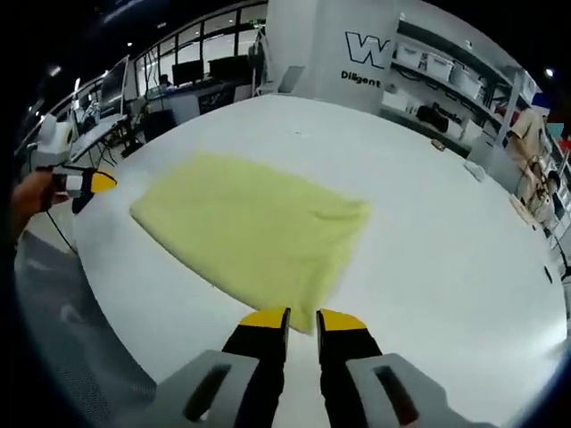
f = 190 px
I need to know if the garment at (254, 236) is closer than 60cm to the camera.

Yes

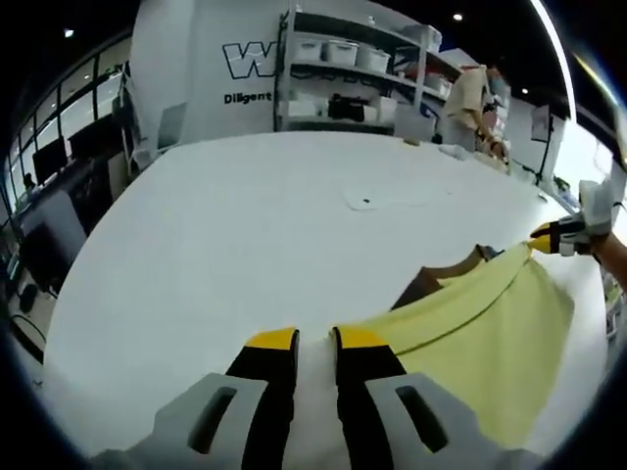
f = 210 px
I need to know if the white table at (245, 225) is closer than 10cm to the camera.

No

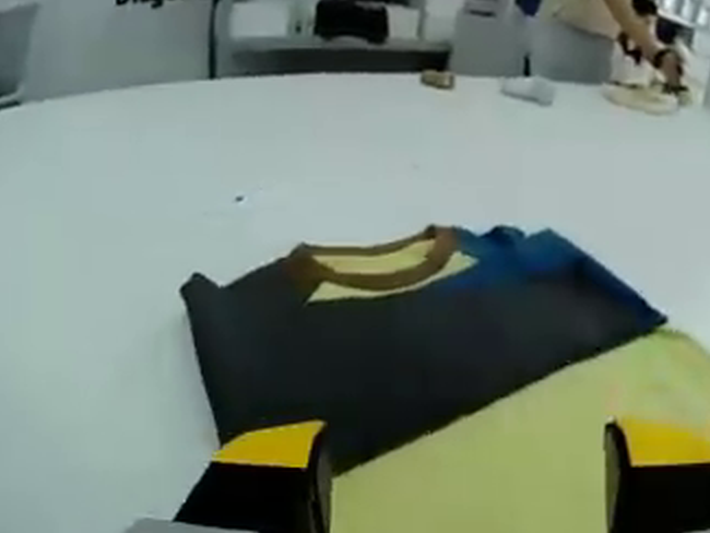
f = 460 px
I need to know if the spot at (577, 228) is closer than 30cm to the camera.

No

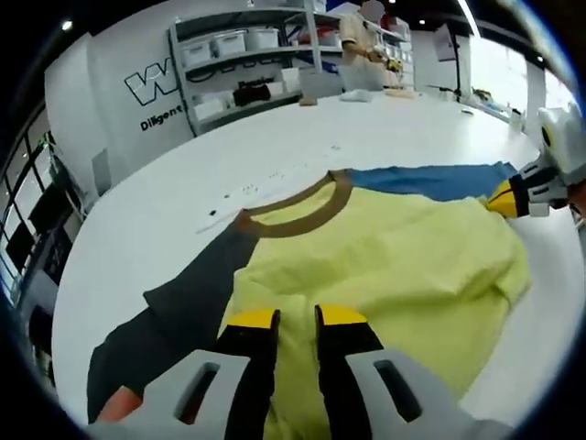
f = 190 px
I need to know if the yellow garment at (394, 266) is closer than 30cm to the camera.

Yes

